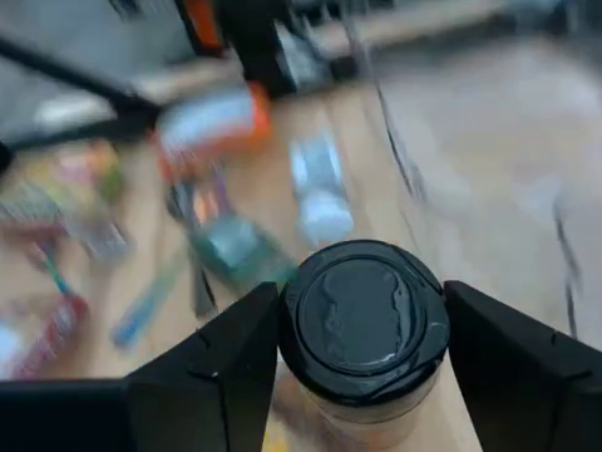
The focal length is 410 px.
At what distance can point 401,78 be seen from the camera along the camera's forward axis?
0.507 meters

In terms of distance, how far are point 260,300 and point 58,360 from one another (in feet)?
0.945

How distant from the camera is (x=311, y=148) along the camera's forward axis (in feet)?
1.216

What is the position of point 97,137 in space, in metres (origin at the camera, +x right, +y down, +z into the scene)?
(-0.261, -0.113, 0.531)

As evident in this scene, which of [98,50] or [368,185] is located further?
[98,50]

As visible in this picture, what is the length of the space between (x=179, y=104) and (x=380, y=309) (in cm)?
48.4

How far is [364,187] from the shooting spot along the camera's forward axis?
0.383 m

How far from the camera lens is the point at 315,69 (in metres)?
0.526

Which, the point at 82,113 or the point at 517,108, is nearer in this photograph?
the point at 517,108

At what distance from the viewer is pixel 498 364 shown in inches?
2.88

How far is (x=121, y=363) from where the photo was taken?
1.003ft

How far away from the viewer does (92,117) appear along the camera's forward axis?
56.7cm

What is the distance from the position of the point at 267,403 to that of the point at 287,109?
0.462 metres

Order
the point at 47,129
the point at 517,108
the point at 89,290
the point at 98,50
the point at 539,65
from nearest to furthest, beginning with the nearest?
the point at 89,290 < the point at 517,108 < the point at 539,65 < the point at 47,129 < the point at 98,50

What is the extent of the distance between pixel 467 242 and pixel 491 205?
0.048m

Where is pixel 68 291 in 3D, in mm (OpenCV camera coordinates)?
(-207, 59, 369)

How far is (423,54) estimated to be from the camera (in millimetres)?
522

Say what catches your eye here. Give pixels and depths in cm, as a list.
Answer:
- black lid [363,315]: 10.0 cm
